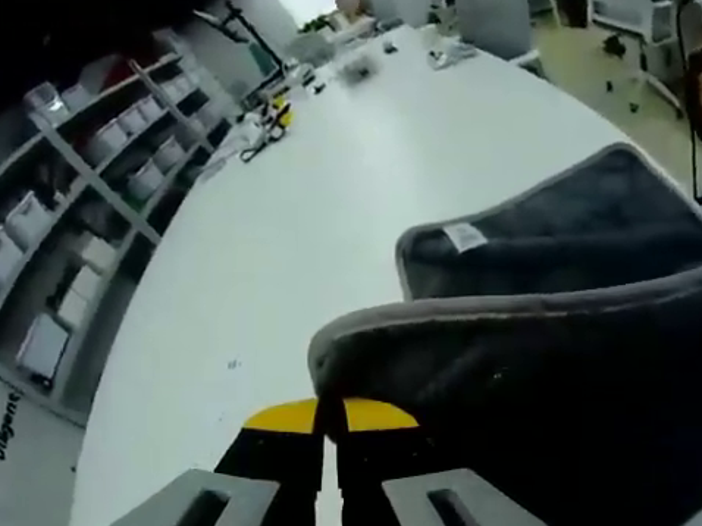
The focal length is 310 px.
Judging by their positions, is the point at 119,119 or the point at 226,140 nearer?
the point at 226,140

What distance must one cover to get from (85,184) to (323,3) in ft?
15.268

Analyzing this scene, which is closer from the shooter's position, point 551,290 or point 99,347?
point 551,290

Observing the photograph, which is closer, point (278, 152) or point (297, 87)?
point (278, 152)

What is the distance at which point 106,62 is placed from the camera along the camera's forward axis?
8.012 feet

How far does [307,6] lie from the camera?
3.885 m

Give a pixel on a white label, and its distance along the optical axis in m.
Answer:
(463, 237), 0.294 m

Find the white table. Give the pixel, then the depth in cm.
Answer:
(291, 218), 53.2 cm

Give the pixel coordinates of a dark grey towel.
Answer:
[555,394]

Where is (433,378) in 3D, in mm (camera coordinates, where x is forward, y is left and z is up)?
(110, -32, -43)

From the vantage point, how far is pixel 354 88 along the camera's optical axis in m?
0.860

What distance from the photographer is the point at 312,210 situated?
51.1 centimetres

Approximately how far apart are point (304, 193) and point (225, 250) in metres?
0.202

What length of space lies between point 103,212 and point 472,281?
10.172ft

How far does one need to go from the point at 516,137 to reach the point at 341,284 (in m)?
0.314

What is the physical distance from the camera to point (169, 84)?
2726mm

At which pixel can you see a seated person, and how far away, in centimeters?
(357, 6), 305.0 centimeters

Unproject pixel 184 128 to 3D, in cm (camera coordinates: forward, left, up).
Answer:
(296.2, 187.9, 154.8)

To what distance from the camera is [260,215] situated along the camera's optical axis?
61.0 centimetres

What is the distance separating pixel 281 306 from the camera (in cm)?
40.0

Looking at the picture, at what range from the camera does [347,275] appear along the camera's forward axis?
37.4 cm
